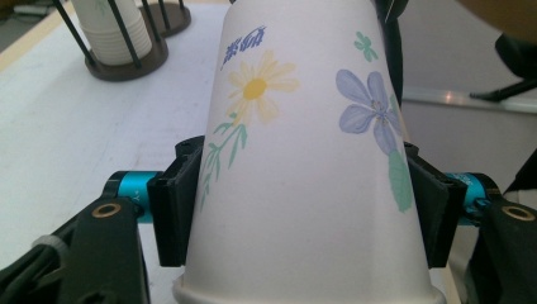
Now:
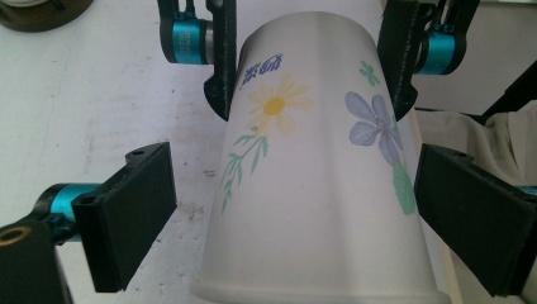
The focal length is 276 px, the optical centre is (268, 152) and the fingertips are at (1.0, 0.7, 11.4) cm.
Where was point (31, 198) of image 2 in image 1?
[79, 196]
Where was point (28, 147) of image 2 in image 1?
[88, 158]
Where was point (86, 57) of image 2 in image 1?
[148, 100]
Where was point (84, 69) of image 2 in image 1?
[144, 107]
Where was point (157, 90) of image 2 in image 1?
[197, 128]
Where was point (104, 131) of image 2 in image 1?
[150, 152]
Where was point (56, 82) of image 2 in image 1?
[121, 115]
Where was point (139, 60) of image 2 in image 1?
[188, 105]
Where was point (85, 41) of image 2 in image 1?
[150, 89]
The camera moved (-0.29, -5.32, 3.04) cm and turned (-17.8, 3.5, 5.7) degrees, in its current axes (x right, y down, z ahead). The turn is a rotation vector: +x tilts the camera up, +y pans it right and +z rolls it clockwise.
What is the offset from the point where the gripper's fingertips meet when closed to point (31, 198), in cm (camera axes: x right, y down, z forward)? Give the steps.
Same point in image 1: (79, 196)
Lens distortion: small
Corrected for the turn = (79, 196) rotated by (17.8, -3.5, -5.7) degrees = (57, 130)
Disparity in y = 130 − 198 = -68 px
Pixels from centre = 130 − 152 = -22 px
Depth = (focal length × move down − pixels from centre × move ahead) / disparity = (276 × (-5.32) − (-22) × 3.04) / (-68) = (-1468.32 − (-66.88)) / (-68) = -1401.44 / (-68) = 20.6 cm
Right of the camera ≈ -18.0 cm
Down from the camera ≈ 3.5 cm
From the fingertips = (right, down, depth) − fingertips = (-18.0, 3.5, 20.6) − (1.0, 0.7, 11.4) = (-19.0, 2.8, 9.2) cm
Between the fingers? no
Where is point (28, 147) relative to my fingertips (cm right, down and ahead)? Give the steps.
Same point in image 1: (88, 158)
Lens distortion: small
Corrected for the turn = (88, 158) rotated by (17.8, -3.5, -5.7) degrees = (54, 89)
Disparity in y = 89 − 147 = -58 px
Pixels from centre = 89 − 152 = -63 px
Depth = (focal length × move down − pixels from centre × move ahead) / disparity = (276 × (-5.32) − (-63) × 3.04) / (-58) = (-1468.32 − (-191.52)) / (-58) = -1276.8 / (-58) = 22.0 cm
Right of the camera ≈ -19.4 cm
Down from the camera ≈ -0.4 cm
From the fingertips = (right, down, depth) − fingertips = (-19.4, -0.4, 22.0) − (1.0, 0.7, 11.4) = (-20.4, -1.1, 10.6) cm
Between the fingers? no
